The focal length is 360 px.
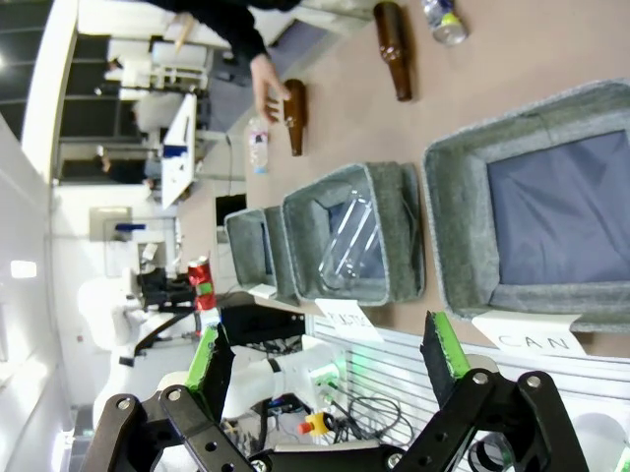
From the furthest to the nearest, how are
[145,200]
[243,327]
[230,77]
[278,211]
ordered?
1. [145,200]
2. [230,77]
3. [243,327]
4. [278,211]

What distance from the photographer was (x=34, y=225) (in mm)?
3653

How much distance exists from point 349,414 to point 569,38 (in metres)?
0.960

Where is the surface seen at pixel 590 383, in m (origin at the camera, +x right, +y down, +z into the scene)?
(0.435, 0.221, 0.415)

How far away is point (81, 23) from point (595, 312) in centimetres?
594.8

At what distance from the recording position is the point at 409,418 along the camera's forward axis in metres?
0.765

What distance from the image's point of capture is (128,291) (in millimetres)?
760

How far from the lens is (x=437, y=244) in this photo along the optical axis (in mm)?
424

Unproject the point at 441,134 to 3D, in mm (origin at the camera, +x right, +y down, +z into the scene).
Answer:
(194, -166, 509)

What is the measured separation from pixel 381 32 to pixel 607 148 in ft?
1.345

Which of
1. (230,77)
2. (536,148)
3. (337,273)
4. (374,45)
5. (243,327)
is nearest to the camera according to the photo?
(536,148)

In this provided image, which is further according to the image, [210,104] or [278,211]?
[210,104]

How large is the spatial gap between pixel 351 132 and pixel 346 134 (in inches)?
0.61

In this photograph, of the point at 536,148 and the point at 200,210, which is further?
the point at 200,210

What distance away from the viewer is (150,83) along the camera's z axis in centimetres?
393.2

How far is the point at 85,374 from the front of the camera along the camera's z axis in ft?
13.994

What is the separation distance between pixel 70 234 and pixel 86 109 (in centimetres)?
189.6

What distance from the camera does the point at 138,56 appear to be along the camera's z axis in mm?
4020

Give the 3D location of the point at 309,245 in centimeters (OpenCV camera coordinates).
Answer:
(-1.0, 0.5, 76.9)

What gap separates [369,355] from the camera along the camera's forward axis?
893 millimetres

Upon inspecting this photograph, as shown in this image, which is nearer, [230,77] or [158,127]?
[230,77]

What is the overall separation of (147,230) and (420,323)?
538.1 centimetres

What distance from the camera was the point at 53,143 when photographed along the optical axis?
13.474 ft
